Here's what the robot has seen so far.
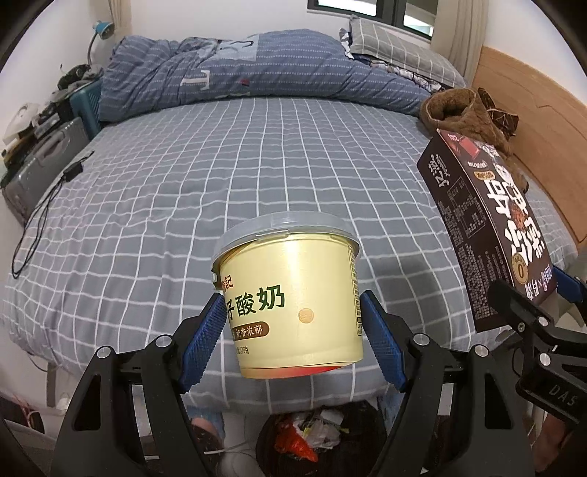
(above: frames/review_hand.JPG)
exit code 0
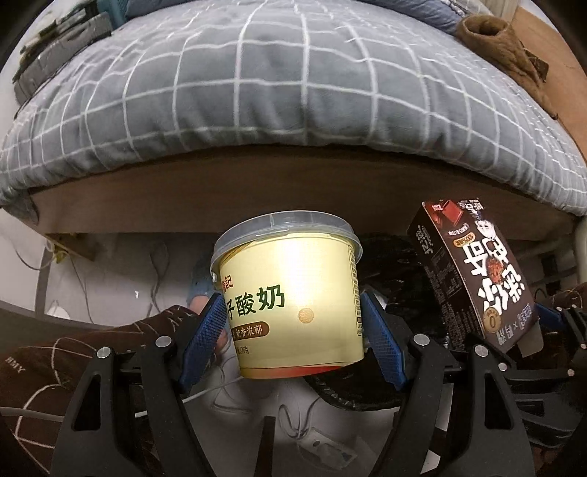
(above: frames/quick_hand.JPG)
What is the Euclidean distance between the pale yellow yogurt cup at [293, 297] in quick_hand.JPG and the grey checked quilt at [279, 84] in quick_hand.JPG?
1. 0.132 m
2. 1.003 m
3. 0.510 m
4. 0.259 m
1
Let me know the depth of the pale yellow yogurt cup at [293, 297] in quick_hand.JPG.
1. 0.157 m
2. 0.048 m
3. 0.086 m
3
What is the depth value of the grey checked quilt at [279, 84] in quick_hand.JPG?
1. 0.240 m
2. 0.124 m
2
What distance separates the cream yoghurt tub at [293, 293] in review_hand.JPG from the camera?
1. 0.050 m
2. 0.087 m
2
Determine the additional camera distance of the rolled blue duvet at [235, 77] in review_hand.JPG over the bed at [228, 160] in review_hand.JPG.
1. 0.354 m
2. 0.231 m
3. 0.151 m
2
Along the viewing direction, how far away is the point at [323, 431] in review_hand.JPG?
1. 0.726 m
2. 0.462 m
2
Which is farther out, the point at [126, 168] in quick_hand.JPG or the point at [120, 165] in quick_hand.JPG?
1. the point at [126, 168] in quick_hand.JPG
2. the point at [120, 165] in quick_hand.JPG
1
